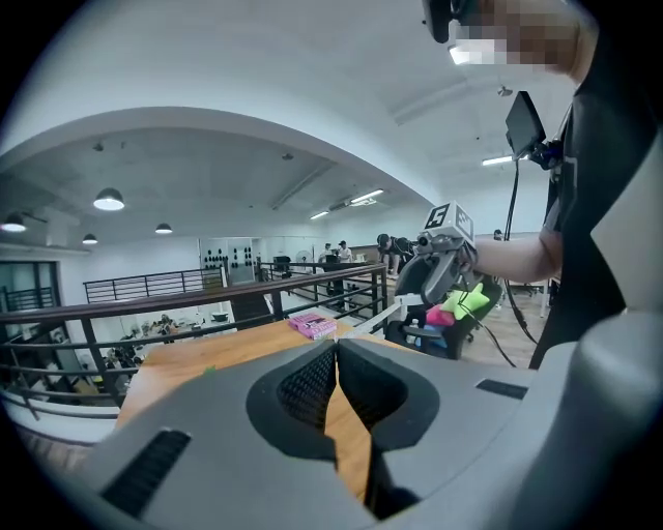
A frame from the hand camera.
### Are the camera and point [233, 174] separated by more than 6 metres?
Nope.

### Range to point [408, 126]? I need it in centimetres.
225 centimetres.

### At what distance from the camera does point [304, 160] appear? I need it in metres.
3.37 metres.

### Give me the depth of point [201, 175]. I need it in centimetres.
304 centimetres.

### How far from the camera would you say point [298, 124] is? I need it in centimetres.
99 centimetres.

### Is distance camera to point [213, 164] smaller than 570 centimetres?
Yep.

